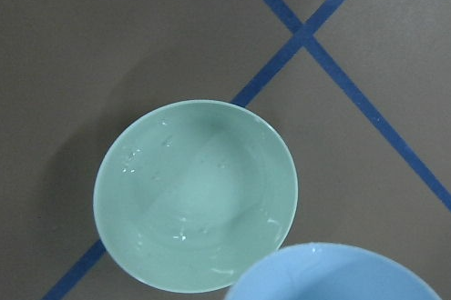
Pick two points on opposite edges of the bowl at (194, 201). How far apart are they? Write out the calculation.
Real size ≈ 12.5 cm
Edges: (113, 257), (274, 131)
Size in the image = sqrt((274 - 113)^2 + (257 - 131)^2) = 204 px
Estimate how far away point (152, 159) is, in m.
0.278
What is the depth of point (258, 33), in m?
0.290
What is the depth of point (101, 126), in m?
0.271
